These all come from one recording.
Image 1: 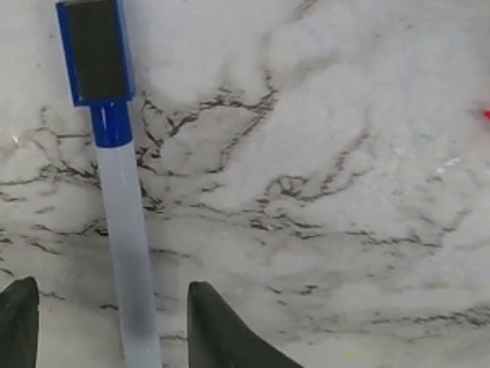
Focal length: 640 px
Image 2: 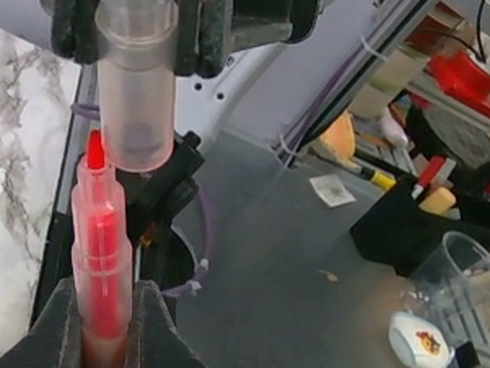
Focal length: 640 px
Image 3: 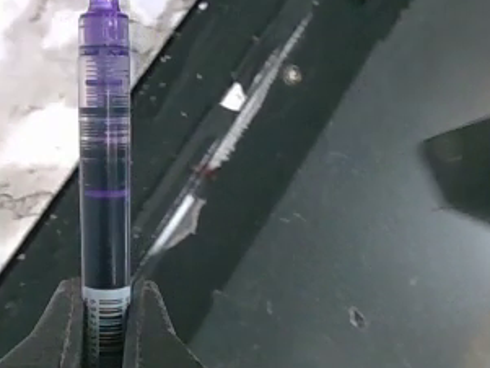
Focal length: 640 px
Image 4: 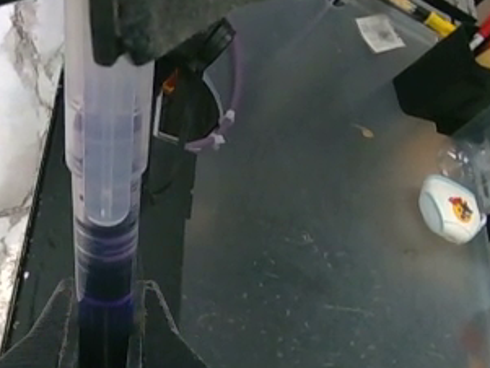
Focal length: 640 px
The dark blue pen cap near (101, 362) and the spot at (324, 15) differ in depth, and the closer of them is the dark blue pen cap near (101, 362).
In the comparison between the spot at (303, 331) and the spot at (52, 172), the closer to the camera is the spot at (52, 172).
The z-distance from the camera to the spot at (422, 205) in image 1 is 16 centimetres.
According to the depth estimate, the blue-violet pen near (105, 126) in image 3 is 11 centimetres from the camera.
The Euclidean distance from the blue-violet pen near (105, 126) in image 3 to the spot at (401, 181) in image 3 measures 40 centimetres.
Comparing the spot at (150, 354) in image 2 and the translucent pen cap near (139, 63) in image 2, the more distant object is the spot at (150, 354) in image 2.
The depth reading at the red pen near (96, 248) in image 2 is 9 centimetres.
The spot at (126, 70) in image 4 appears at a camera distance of 8 centimetres.
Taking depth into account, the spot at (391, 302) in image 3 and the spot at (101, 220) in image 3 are 43 centimetres apart.
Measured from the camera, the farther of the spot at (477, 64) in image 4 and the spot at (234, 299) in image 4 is the spot at (477, 64) in image 4.
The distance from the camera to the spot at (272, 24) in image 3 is 38 centimetres.
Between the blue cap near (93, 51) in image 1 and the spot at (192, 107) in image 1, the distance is 3 centimetres.
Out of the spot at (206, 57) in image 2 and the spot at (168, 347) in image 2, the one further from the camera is the spot at (168, 347) in image 2.
